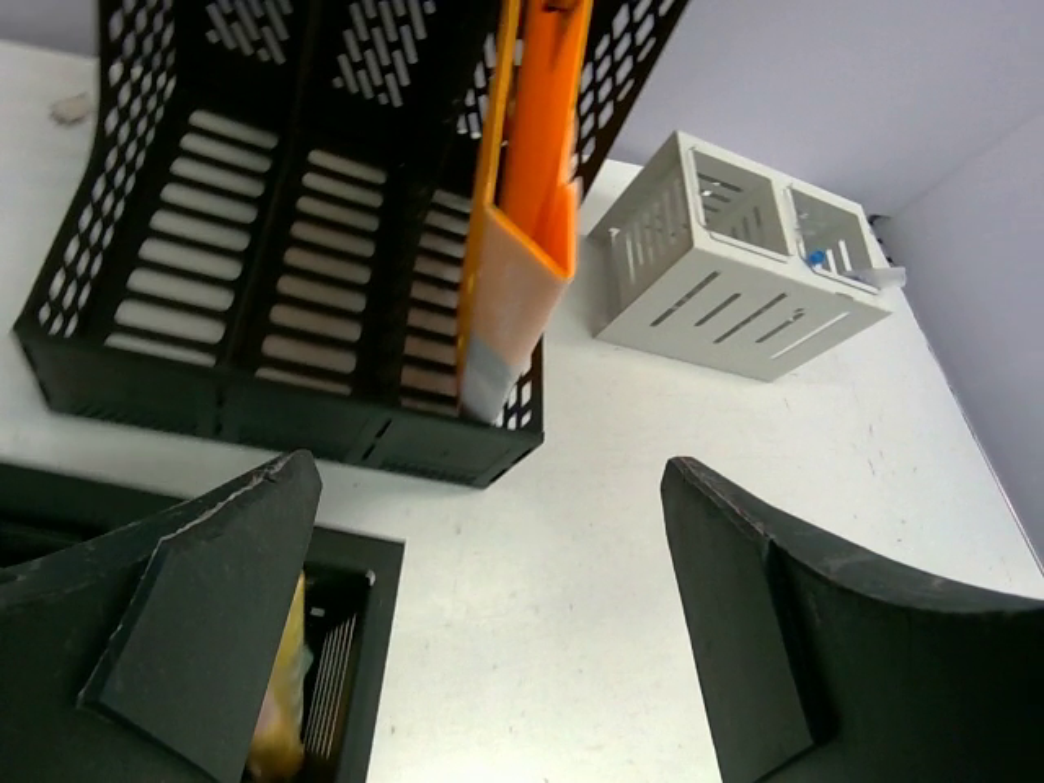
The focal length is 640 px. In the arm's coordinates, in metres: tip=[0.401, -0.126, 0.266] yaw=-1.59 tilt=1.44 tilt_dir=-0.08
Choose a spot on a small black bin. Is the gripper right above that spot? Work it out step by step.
Small black bin: at (351, 654)
Going straight down, the gripper lands at: (359, 593)
Offset right in the image ≈ 0.000 m
Offset up in the image ≈ -0.022 m
Image right, in the arm's axes = (cos(yaw), sin(yaw)) = (cos(-1.59), sin(-1.59)) = (-0.019, -1.000)
Image up, in the arm's axes = (-sin(yaw), cos(yaw)) = (1.000, -0.019)
Move = offset right · image right + offset up · image up = 0.000 · (-0.019, -1.000) + (-0.022) · (1.000, -0.019) = (-0.022, 0.000) m
Target = tip + move = (0.401, -0.126) + (-0.022, 0.000) = (0.379, -0.126) m
Length of the move = √((-0.022)² + 0.000²) = 0.022 m
Lined up (within 0.02 m)? 0.022 ≥ 0.02, so no
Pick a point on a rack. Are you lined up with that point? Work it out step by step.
Rack: at (198, 245)
Going straight down, the gripper lands at: (359, 593)
Offset right in the image ≈ -0.111 m
Offset up in the image ≈ 0.232 m
Image right, in the arm's axes = (cos(yaw), sin(yaw)) = (cos(-1.59), sin(-1.59)) = (-0.019, -1.000)
Image up, in the arm's axes = (-sin(yaw), cos(yaw)) = (1.000, -0.019)
Move = offset right · image right + offset up · image up = -0.111 · (-0.019, -1.000) + 0.232 · (1.000, -0.019) = (0.234, 0.107) m
Target = tip + move = (0.401, -0.126) + (0.234, 0.107) = (0.635, -0.019) m
Length of the move = √(0.234² + 0.107²) = 0.257 m
Lined up (within 0.02 m)? 0.257 ≥ 0.02, so no
